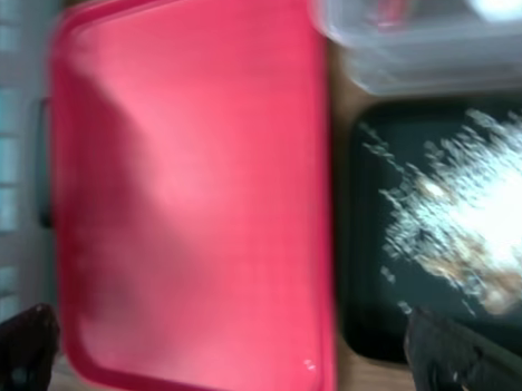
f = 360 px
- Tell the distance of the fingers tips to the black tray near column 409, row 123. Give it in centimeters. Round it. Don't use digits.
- Twenty-four centimetres
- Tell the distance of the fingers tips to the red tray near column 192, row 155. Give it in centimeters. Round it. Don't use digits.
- Twenty-seven centimetres
